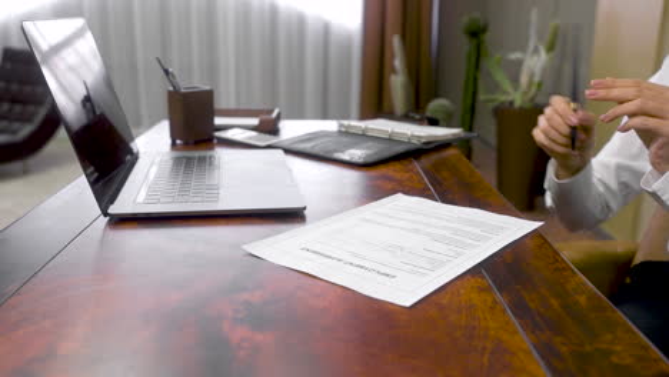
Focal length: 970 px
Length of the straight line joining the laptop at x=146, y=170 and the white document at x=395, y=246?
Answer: ~41 cm
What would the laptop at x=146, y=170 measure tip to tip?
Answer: ~40 cm
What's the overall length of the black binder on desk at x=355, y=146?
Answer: ~29 cm
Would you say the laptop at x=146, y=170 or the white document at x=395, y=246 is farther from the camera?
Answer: the laptop
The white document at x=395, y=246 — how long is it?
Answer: ~30 cm
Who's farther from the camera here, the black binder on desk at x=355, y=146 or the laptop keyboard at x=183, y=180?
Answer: the black binder on desk
